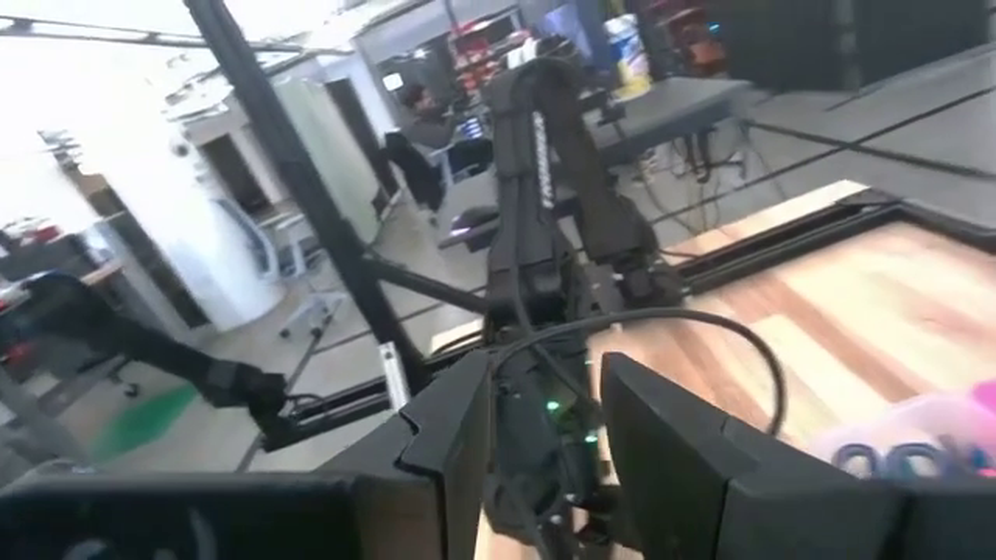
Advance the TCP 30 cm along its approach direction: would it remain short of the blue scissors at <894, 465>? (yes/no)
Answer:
no
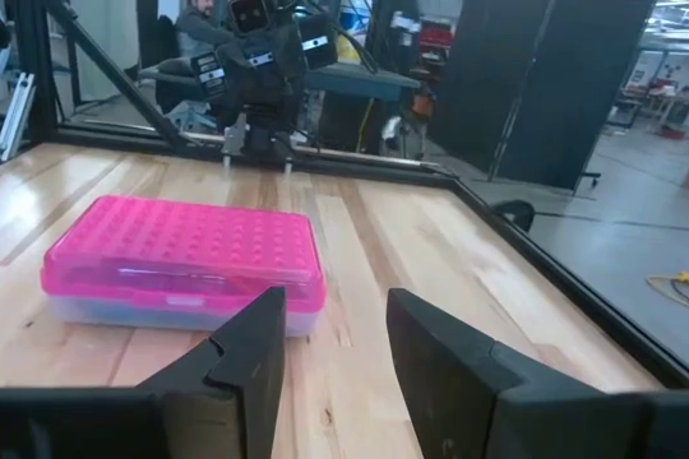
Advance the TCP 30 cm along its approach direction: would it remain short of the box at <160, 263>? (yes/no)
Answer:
no
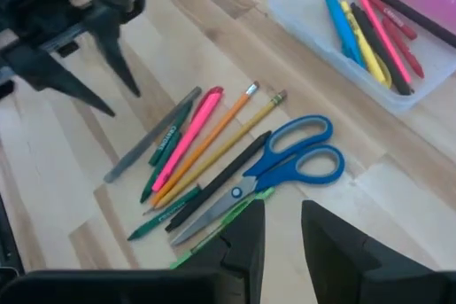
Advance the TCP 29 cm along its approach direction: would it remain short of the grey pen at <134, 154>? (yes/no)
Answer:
no
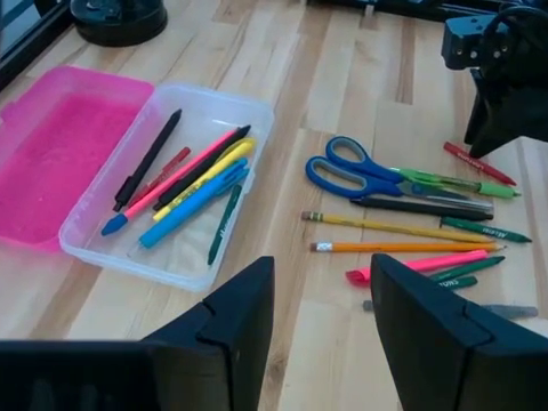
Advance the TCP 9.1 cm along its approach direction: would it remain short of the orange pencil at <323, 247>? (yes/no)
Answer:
yes
